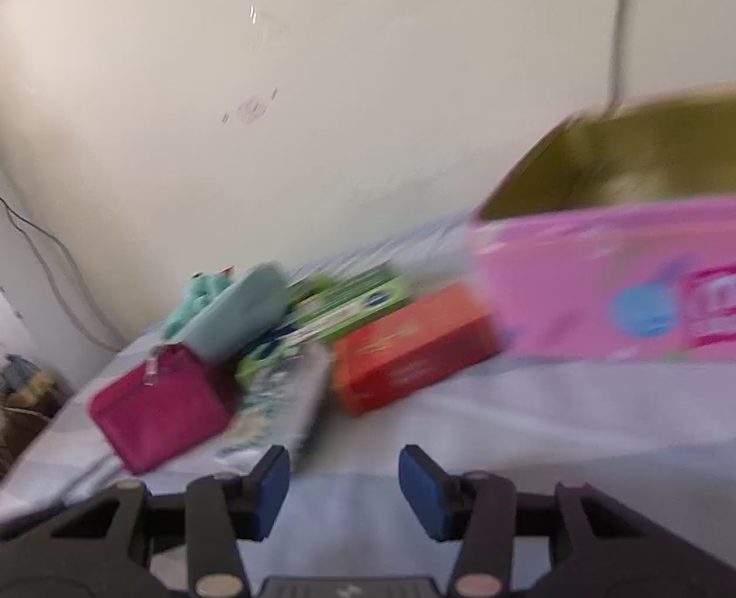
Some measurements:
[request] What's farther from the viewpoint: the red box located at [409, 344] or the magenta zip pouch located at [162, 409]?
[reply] That would be the magenta zip pouch.
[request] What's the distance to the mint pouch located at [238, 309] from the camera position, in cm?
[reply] 32.5 cm.
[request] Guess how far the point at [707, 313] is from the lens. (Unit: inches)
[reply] It's 5.2 in away.
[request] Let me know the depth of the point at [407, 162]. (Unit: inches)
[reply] The point at [407, 162] sits about 18.8 in away.
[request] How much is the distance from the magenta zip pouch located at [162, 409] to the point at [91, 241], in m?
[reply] ~0.602 m
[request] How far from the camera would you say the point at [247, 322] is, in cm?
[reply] Depth: 32.8 cm.
